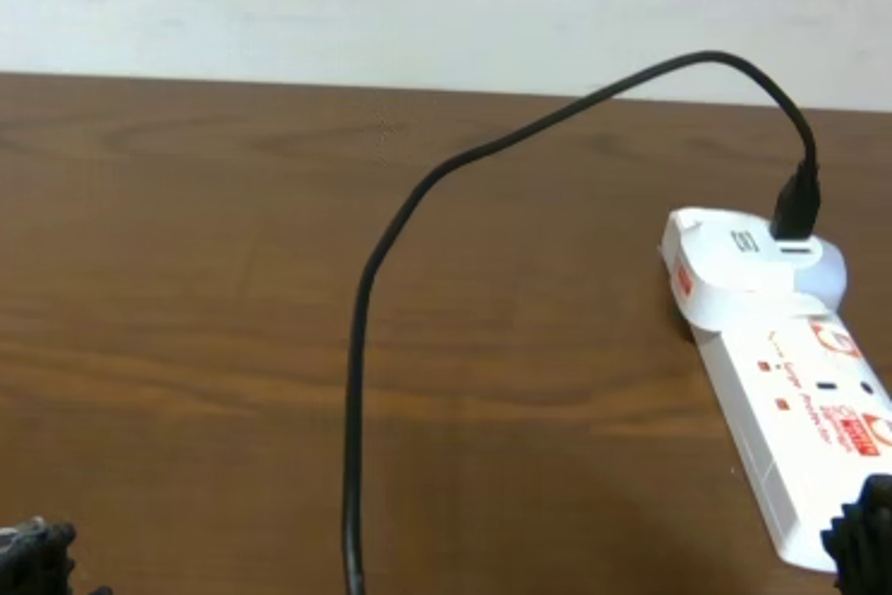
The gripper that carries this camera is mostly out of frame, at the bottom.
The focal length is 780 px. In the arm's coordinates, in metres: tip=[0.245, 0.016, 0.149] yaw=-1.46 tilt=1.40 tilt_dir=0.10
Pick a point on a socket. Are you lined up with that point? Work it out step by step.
Socket: at (794, 373)
Where the gripper would land if lowered straight down: below the image
Offset right in the image ≈ 0.147 m
Offset up in the image ≈ 0.174 m
Image right, in the arm's axes = (cos(yaw), sin(yaw)) = (cos(-1.46), sin(-1.46)) = (0.111, -0.994)
Image up, in the arm's axes = (-sin(yaw), cos(yaw)) = (0.994, 0.111)
Move = offset right * image right + offset up * image up = 0.147 * (0.111, -0.994) + 0.174 * (0.994, 0.111) = (0.189, -0.127) m
Target = tip + move = (0.245, 0.016) + (0.189, -0.127) = (0.434, -0.111) m
Length of the move = sqrt(0.189^2 + (-0.127)^2) = 0.228 m
Lined up (within 0.02 m)? 0.228 >= 0.02, so no
